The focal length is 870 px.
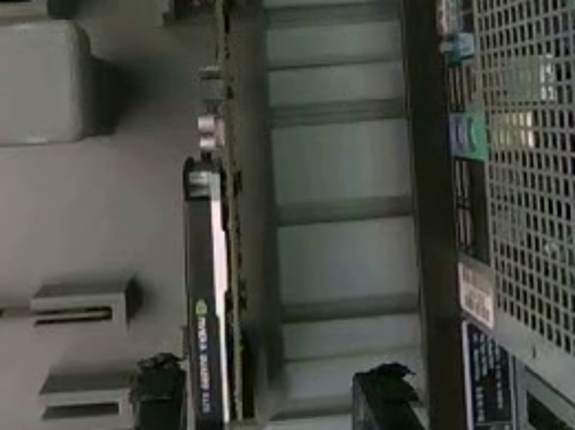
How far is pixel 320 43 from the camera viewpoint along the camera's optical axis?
348mm

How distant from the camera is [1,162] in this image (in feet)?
1.102

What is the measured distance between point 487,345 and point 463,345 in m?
0.012

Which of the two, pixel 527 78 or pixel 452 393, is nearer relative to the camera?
pixel 527 78

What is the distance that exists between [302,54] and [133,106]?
2.81 inches

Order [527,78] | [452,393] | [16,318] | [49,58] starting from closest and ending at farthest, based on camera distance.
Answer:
[49,58] → [527,78] → [16,318] → [452,393]

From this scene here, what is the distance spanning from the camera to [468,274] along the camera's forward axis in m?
0.334

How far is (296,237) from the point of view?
356 mm

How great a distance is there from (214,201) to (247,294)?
3.10 inches

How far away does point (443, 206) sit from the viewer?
0.340 metres

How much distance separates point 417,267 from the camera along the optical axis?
346 millimetres

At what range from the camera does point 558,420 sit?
31.4cm

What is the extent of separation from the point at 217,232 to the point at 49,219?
0.331ft

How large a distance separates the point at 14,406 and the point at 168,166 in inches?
4.51

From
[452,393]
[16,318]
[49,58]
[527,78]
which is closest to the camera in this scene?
[49,58]

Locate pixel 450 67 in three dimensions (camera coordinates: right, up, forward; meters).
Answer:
(0.060, 0.055, 0.326)

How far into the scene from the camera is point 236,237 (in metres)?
0.282

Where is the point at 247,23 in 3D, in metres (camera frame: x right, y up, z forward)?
(-0.016, 0.076, 0.339)

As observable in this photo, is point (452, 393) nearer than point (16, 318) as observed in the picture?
No

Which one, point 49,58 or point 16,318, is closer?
point 49,58

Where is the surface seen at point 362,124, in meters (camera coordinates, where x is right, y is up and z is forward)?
(0.030, 0.037, 0.353)

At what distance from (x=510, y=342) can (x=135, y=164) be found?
153mm

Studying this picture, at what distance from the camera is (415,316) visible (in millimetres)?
364
